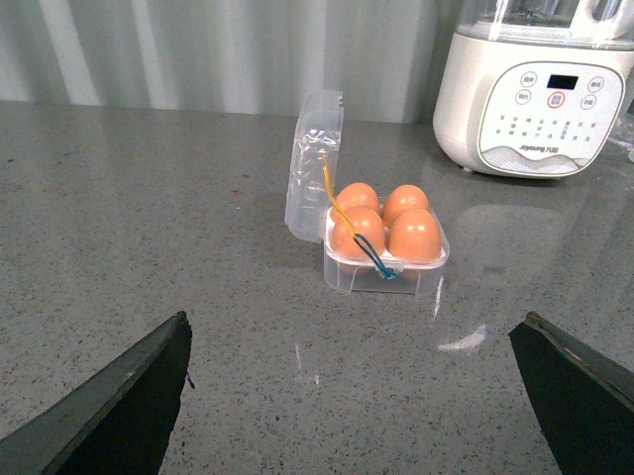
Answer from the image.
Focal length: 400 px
Question: At which pixel can you see the box, and how far away, in cm? If it isn't there, say "absent".
Answer: (386,272), 29.5 centimeters

Question: Which is further into the scene, the surface at (389,330) or the surface at (606,422)?
Answer: The surface at (389,330)

